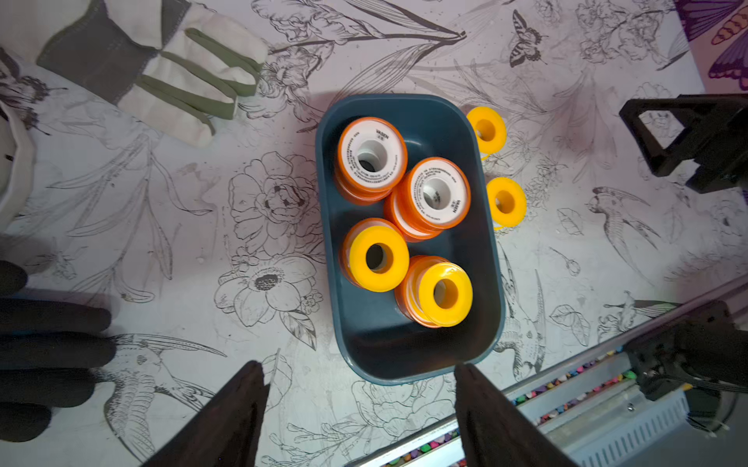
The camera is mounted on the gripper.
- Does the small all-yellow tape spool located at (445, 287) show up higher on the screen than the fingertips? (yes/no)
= yes
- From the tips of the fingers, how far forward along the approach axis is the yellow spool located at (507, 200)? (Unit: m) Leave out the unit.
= 0.244
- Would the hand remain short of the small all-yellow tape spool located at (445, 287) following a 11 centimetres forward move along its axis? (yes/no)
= yes
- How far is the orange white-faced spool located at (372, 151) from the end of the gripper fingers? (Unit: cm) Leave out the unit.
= 22.6
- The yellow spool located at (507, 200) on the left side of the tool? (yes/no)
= no
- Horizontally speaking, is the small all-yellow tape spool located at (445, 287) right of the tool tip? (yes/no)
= yes
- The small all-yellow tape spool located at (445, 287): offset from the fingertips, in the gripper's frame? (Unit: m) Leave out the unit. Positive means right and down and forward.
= [0.084, 0.083, 0.152]
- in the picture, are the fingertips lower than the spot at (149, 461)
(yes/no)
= no
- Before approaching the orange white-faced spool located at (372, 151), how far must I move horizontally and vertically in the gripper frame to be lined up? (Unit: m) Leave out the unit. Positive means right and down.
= [0.010, -0.031]
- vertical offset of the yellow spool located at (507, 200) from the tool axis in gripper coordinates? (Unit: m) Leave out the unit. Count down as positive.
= 0.029
